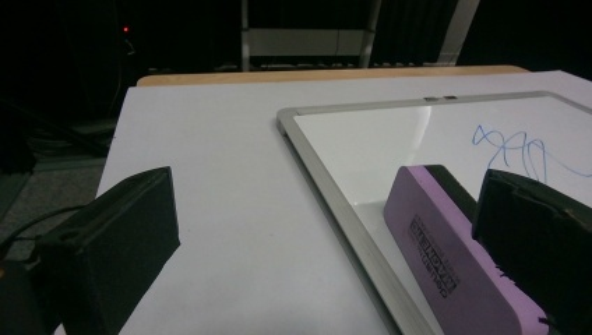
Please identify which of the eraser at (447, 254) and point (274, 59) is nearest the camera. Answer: The eraser at (447, 254)
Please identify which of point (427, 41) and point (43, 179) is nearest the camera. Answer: Point (43, 179)
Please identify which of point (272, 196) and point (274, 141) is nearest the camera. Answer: Point (272, 196)
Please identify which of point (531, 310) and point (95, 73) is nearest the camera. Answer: Point (531, 310)
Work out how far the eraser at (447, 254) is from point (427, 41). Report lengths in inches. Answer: 99.5 inches
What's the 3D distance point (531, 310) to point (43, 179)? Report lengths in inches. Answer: 59.1 inches
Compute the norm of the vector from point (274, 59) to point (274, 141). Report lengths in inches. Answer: 63.0 inches
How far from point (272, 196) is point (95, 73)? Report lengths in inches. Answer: 52.9 inches
